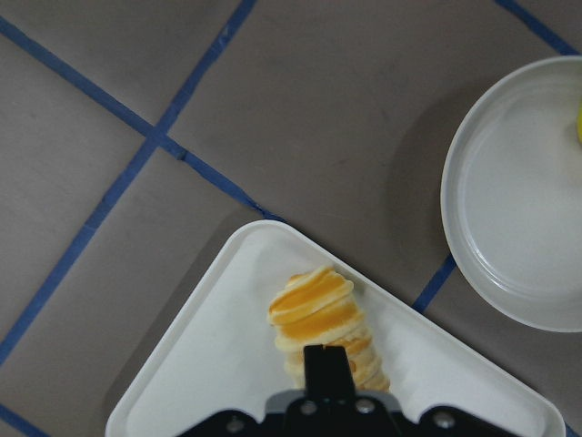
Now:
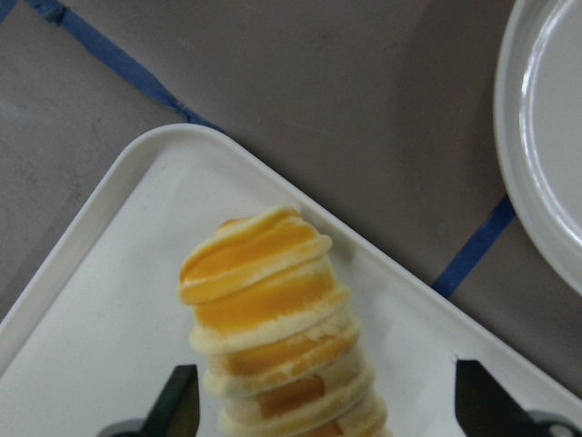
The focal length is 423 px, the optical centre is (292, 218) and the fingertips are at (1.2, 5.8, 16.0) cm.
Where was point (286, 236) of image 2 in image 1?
[330, 283]
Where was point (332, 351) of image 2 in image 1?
[359, 347]
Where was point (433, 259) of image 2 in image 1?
[412, 290]
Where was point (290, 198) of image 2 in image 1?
[327, 260]
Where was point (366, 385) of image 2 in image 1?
[377, 365]
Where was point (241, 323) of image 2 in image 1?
[309, 334]
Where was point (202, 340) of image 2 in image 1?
[285, 344]
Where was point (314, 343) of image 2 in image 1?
[349, 343]
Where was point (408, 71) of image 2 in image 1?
[391, 179]
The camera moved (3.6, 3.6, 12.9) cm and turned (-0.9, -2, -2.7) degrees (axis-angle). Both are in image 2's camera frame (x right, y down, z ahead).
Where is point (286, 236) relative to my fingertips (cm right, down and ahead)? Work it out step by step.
In image 1: (330, 283)
Lens distortion: small
Without the rotation = (330, 283) rotated by (0.9, 2, 2.7) degrees = (342, 279)
Disparity in x = 342 - 286 = 56 px
Pixels from centre = 342 - 292 = 50 px
Depth = (focal length * move right - pixels from centre * move ahead) / disparity = (423 * 3.6 - 50 * 12.9) / 56 = (1522.8 - 645) / 56 = 877.8 / 56 = 15.7 cm
Right of the camera = (x - centre x) * depth / focal length = (286 - 292) * 15.7 / 423 = -0.2 cm
Down from the camera = (y - centre y) * depth / focal length = (236 - 218) * 15.7 / 423 = 0.7 cm
Offset = (right, down, depth) - fingertips = (-0.2, 0.7, 15.7) - (1.2, 5.8, 16.0) = (-1.4, -5.1, -0.3) cm
Would the fingertips close on that exact spot? no
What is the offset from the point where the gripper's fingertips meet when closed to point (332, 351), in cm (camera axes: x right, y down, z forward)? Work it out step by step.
In image 1: (359, 347)
Lens distortion: small
Without the rotation = (359, 347) rotated by (0.9, 2, 2.7) degrees = (368, 344)
Disparity in x = 368 - 332 = 36 px
Pixels from centre = 368 - 292 = 76 px
Depth = (focal length * move right - pixels from centre * move ahead) / disparity = (423 * 3.6 - 76 * 12.9) / 36 = (1522.8 - 980.4) / 36 = 542.4 / 36 = 15.1 cm
Right of the camera = (x - centre x) * depth / focal length = (332 - 292) * 15.1 / 423 = 1.4 cm
Down from the camera = (y - centre y) * depth / focal length = (351 - 218) * 15.1 / 423 = 4.7 cm
Offset = (right, down, depth) - fingertips = (1.4, 4.7, 15.1) - (1.2, 5.8, 16.0) = (0.2, -1.1, -0.9) cm
Would the fingertips close on that exact spot? maybe
